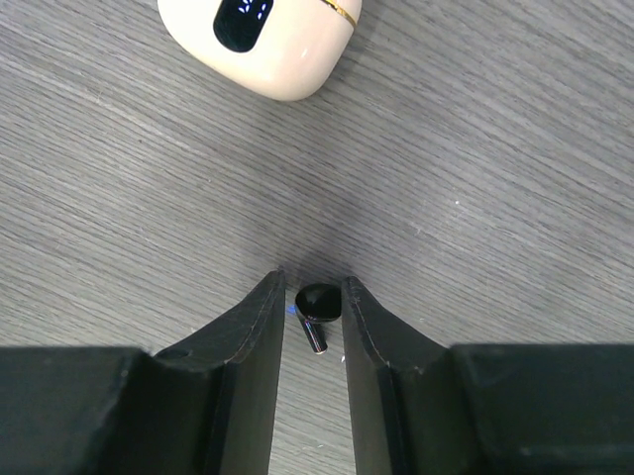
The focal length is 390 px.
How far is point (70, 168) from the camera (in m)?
0.138
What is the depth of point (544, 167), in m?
0.134
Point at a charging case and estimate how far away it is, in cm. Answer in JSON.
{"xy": [280, 48], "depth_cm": 10.3}
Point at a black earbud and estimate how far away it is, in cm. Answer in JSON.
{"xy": [318, 301], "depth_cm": 14.9}
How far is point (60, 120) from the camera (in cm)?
13.2
